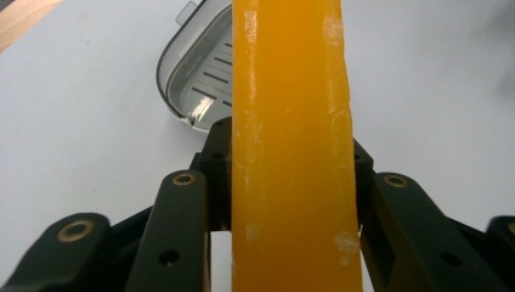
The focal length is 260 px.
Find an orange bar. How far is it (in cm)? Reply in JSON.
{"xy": [295, 241], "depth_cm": 6.9}
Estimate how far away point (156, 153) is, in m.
0.23
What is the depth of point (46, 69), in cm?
24.2
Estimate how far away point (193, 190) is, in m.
0.07
